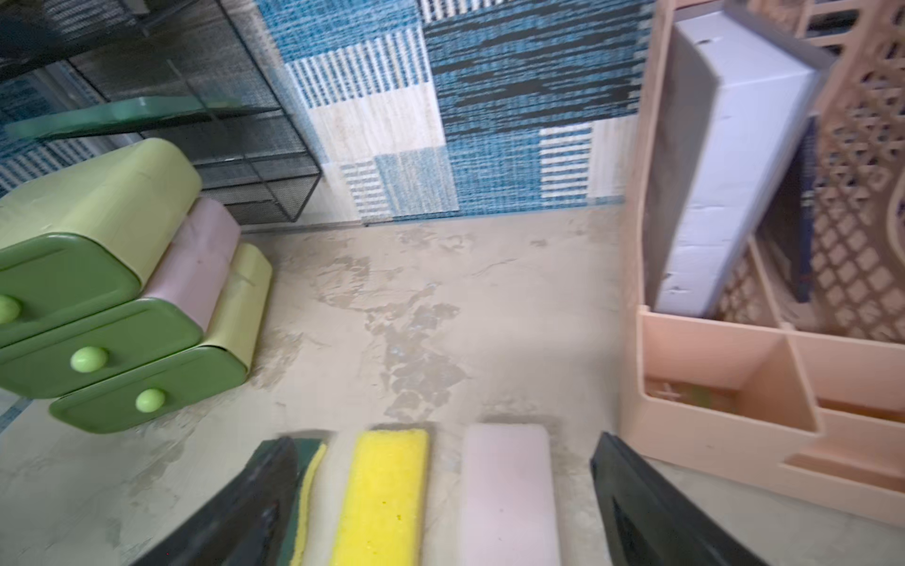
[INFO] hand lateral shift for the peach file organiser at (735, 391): right: 0.23 meters
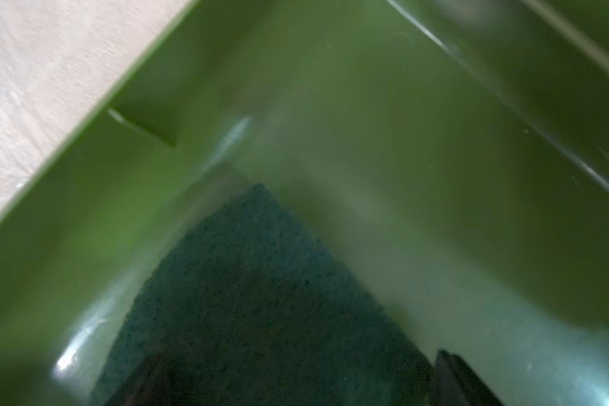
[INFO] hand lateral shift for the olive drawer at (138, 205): left: 0.05 meters
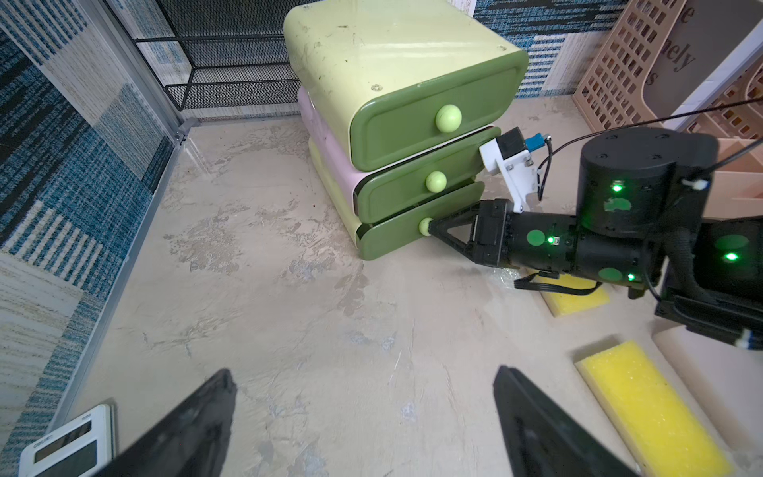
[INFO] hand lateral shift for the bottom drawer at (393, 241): right: 0.03 meters
